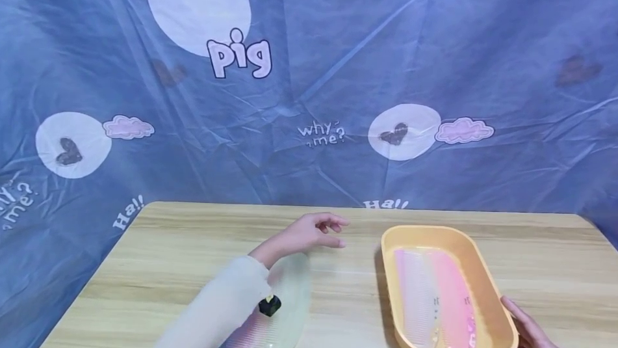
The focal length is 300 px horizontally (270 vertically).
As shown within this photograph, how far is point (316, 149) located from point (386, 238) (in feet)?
0.753

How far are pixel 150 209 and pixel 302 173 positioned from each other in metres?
0.383

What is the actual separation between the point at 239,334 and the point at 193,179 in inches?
14.57

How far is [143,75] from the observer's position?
0.490m

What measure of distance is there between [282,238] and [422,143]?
32.3 cm

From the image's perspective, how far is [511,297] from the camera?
49.9cm

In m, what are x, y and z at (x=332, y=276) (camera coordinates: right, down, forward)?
(0.043, 0.212, 0.552)

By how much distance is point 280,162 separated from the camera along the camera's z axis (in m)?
0.622

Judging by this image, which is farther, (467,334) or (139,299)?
(139,299)

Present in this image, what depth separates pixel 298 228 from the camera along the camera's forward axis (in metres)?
0.481

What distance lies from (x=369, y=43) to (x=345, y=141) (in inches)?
7.43

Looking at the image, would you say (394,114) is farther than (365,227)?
No

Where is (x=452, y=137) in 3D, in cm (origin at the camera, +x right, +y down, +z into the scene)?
(25.9, -7.4, 55.6)

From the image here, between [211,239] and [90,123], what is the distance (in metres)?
0.333

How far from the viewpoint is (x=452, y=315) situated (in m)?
0.472

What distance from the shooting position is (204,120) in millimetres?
555

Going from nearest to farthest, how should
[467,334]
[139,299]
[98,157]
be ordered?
1. [467,334]
2. [139,299]
3. [98,157]

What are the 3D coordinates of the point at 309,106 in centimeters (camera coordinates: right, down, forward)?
(0.0, -13.0, 52.9)

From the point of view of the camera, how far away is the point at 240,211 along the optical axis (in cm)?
71.6

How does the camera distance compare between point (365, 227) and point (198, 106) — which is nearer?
point (198, 106)

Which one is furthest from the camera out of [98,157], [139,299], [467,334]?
[98,157]

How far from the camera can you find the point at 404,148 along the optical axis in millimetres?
576

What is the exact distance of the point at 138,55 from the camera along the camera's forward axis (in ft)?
1.537
